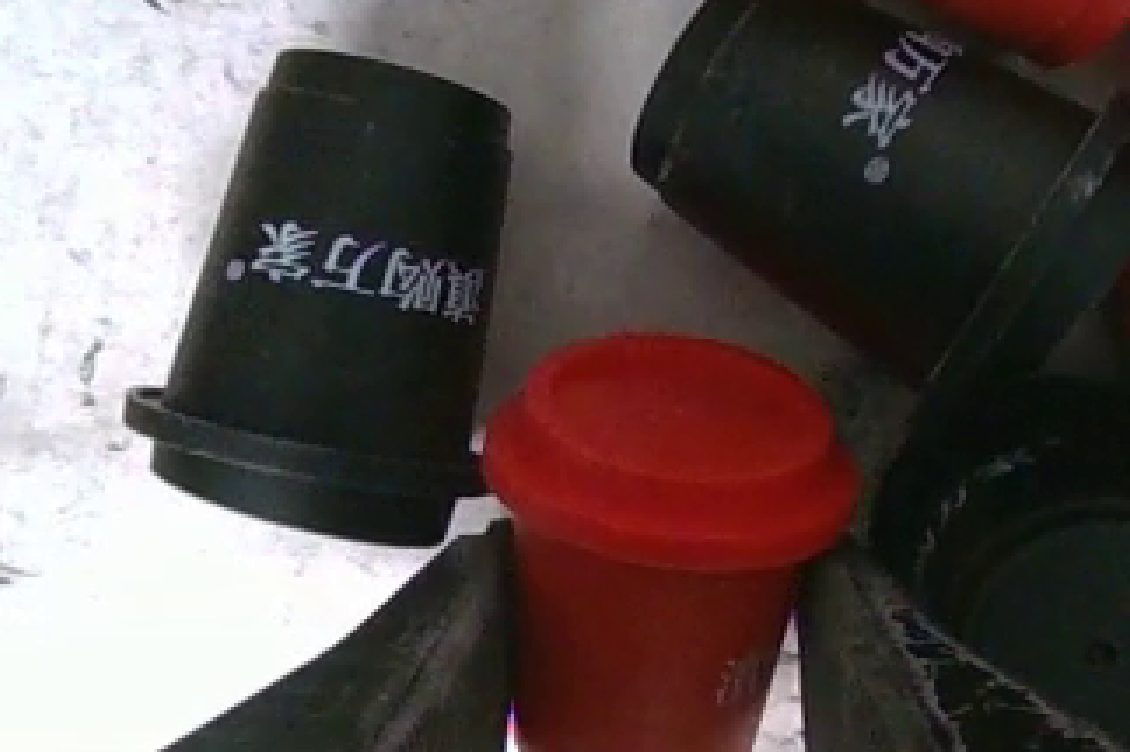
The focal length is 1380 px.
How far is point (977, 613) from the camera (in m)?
0.12
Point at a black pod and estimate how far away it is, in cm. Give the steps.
Pixel: (313, 410)
Edge pixels: (286, 523), (392, 63)
Size in the image = √((392 − 286)² + (523 − 63)²) = 472 px
True size ≈ 4.4 cm
Depth = focal length × true size ÷ size in the image = 1380 × 4.4 ÷ 472 = 12.9 cm
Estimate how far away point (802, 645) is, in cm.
14.5
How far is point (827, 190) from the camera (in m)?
0.12
